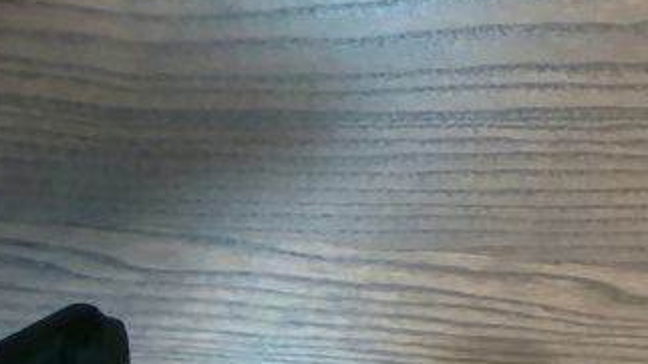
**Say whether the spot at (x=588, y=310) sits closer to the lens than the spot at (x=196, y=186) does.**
Nope

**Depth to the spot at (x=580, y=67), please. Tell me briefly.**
It's 24 cm away.

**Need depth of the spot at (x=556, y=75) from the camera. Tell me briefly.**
About 24 cm from the camera.

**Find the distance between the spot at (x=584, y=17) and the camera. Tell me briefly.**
23 cm, roughly.

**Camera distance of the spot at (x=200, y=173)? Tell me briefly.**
It's about 23 cm away.

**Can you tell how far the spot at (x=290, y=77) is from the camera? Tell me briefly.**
Depth: 22 cm.

